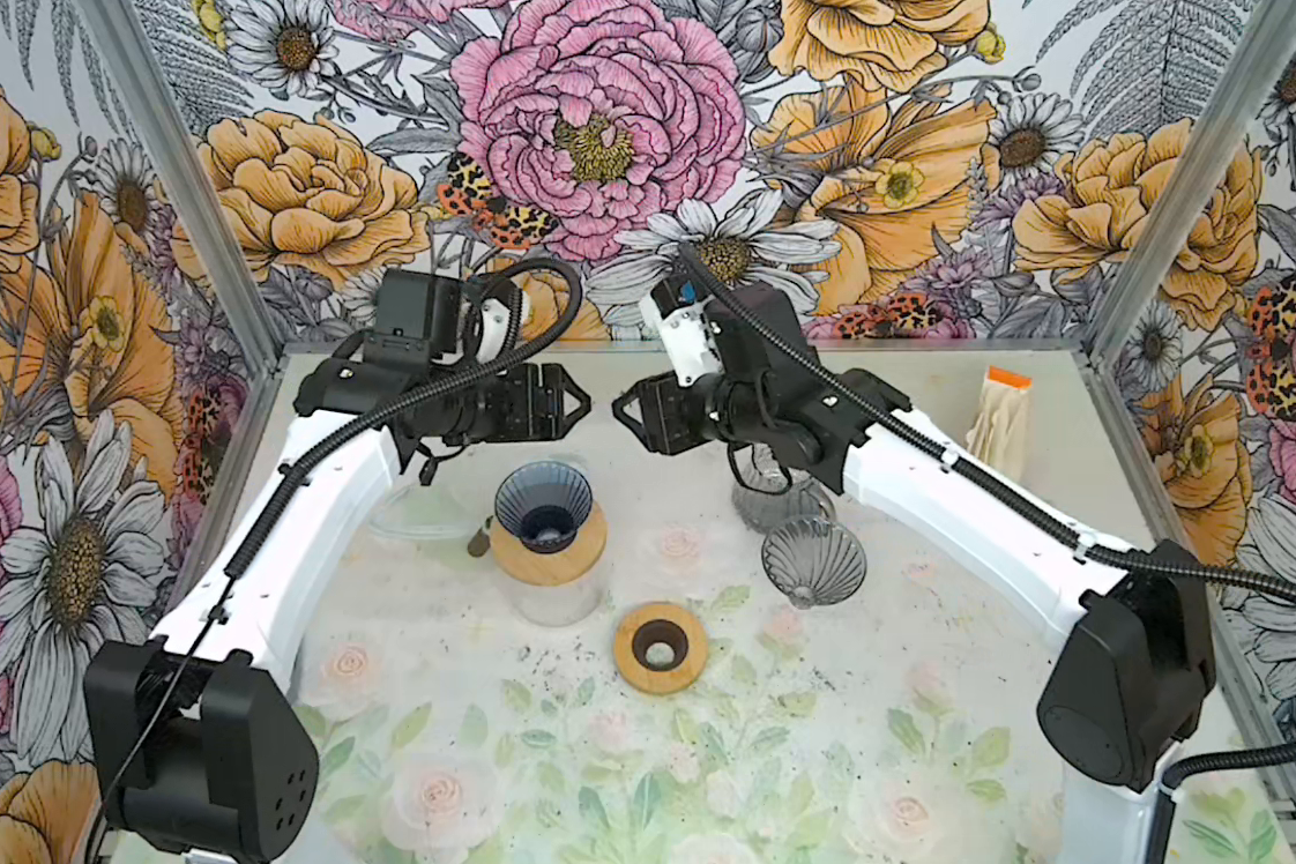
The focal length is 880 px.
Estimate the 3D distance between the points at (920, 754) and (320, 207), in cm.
94.0
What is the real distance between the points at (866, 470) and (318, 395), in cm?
37.0
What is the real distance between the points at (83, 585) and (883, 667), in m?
0.823
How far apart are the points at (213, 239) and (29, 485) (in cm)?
41.5
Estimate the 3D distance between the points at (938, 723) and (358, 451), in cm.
65.7
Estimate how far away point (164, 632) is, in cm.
45.9
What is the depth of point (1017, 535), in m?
0.528
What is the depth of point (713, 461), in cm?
113.0
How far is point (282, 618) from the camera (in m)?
0.476
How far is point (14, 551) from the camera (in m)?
0.781
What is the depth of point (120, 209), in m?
0.942
